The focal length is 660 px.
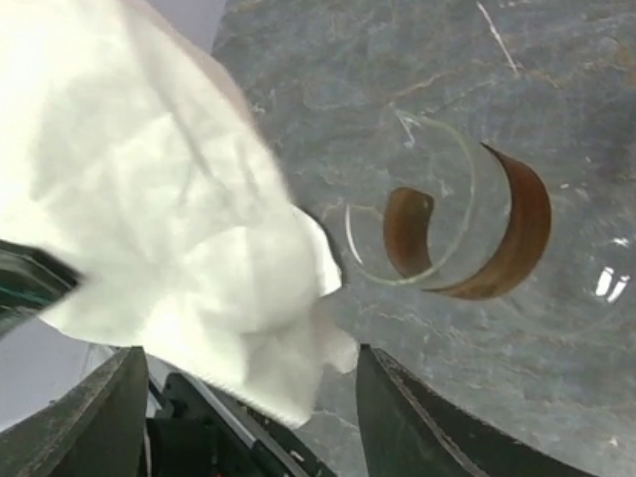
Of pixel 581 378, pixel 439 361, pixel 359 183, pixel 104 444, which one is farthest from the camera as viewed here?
pixel 359 183

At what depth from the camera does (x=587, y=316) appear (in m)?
0.35

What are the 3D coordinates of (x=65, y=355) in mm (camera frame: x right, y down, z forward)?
(-320, 147, 802)

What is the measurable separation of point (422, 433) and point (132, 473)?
0.06 metres

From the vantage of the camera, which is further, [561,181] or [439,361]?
[439,361]

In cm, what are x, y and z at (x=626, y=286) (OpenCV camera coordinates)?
(15.3, 2.4, 34.3)

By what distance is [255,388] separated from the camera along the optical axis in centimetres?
15.5

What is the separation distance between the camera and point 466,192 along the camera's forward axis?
0.26m

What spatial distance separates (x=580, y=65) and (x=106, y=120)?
341mm

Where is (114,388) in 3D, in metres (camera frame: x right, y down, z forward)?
(-0.035, 0.026, 0.111)

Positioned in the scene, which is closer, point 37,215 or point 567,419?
point 37,215

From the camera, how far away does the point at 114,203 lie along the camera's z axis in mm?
125

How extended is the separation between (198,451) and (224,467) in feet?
0.09

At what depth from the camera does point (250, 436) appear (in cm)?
53.9

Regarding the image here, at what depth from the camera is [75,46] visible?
0.10 m

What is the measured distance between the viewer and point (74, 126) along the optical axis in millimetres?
111

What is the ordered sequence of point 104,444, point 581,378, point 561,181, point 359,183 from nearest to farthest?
point 104,444, point 581,378, point 561,181, point 359,183

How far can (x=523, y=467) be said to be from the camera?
0.268ft

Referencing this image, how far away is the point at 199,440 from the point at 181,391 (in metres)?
0.07

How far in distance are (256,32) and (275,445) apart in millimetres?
394

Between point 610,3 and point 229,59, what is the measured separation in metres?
0.40

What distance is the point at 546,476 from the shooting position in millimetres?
78
